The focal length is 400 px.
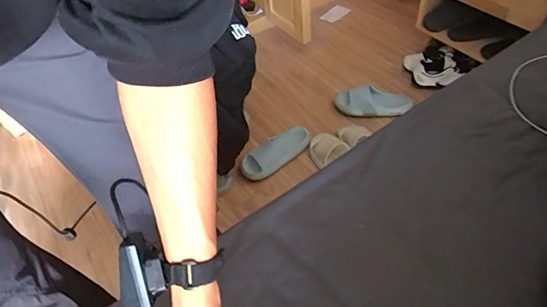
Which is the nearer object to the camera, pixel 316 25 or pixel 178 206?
pixel 178 206

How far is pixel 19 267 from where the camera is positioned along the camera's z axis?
0.59m

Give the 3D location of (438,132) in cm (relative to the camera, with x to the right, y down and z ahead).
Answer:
(32.3, -4.1, 78.5)

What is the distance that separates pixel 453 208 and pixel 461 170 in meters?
0.09

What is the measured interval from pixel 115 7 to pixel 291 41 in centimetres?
160.2

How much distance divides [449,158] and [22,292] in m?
0.74

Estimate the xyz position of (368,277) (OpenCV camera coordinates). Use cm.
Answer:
(14.2, 18.5, 59.7)

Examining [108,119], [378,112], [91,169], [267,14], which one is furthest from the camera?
[267,14]

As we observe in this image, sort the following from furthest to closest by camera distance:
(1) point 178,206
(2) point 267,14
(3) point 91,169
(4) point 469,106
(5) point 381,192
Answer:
(2) point 267,14 → (4) point 469,106 → (5) point 381,192 → (3) point 91,169 → (1) point 178,206

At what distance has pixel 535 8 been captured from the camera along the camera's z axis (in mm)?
1075

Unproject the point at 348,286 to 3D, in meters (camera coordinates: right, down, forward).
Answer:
(0.110, 0.195, 0.586)

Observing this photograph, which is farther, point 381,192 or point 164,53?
point 381,192

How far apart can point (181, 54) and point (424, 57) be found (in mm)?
1390

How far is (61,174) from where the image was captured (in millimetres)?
1374

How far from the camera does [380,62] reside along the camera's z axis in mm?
1639

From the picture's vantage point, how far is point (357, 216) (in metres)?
0.68

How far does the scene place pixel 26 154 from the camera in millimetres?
1487

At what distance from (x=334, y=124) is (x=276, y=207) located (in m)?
0.74

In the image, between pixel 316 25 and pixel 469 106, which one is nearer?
pixel 469 106

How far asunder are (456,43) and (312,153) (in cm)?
63.4

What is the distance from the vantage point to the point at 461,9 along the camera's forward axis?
51.56 inches

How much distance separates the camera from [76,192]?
1.33 meters

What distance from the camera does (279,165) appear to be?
1291 millimetres
